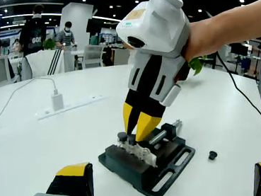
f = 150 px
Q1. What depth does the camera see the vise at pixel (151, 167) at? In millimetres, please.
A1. 207 millimetres

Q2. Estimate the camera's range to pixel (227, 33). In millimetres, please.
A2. 161 millimetres

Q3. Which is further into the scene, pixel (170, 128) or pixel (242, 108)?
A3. pixel (242, 108)

